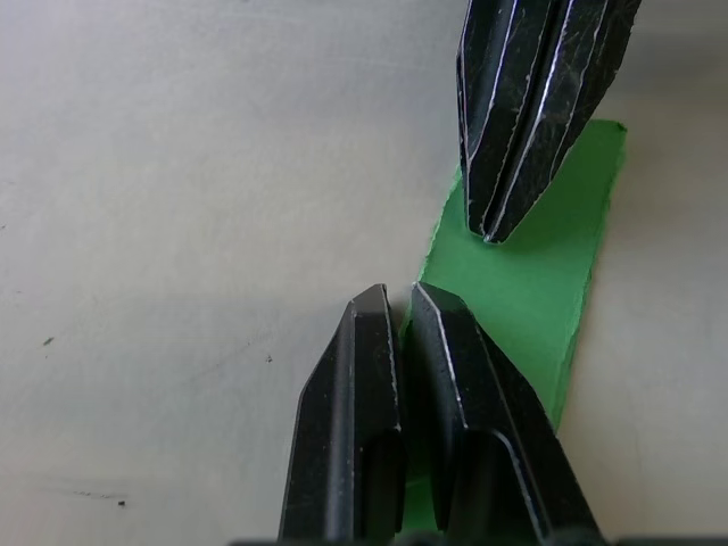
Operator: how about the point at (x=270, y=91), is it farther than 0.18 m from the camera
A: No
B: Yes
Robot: A
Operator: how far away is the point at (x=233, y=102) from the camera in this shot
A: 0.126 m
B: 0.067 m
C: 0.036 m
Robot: A
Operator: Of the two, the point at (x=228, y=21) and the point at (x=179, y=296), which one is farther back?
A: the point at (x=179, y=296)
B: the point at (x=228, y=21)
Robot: B
